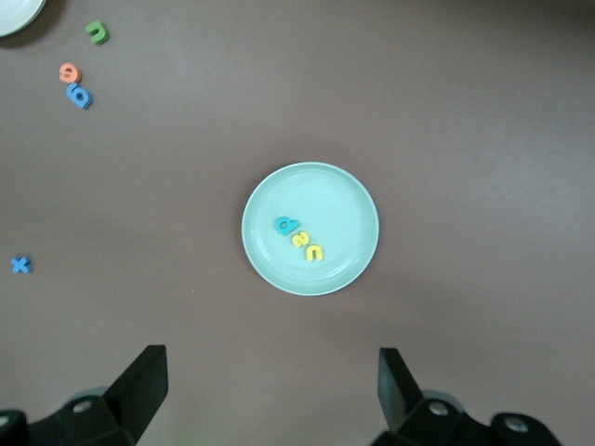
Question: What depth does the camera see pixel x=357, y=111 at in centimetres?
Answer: 51.7 centimeters

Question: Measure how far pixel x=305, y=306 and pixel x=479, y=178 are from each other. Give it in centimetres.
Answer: 32.7 centimeters

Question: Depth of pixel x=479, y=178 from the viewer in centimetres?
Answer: 53.1 centimeters

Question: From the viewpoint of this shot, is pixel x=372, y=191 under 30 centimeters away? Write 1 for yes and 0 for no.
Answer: 0

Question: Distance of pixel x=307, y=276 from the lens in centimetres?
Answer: 55.3 centimeters

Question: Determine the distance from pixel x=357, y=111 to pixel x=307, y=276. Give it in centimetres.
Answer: 25.6 centimeters

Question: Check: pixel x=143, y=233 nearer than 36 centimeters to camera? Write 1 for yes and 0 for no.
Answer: 0

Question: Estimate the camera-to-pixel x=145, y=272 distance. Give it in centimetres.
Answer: 56.7 centimeters

